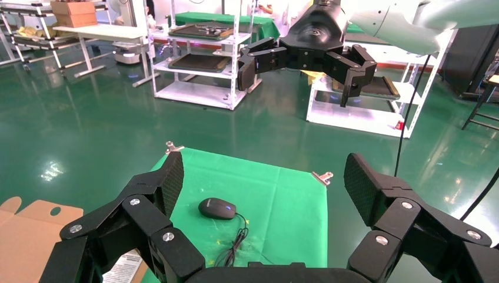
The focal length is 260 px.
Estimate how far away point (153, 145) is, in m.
2.054
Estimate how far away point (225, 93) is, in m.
2.878
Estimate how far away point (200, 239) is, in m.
0.636
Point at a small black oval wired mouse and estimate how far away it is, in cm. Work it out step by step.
Position in the image: (215, 209)
Edges: (215, 218), (219, 199)
Size in pixels = √((219 − 215)² + (218 − 199)²) = 19 px
Real size ≈ 5.0 cm
Depth = focal length × real size / size in pixels = 260 × 5.0 / 19 = 68.4 cm
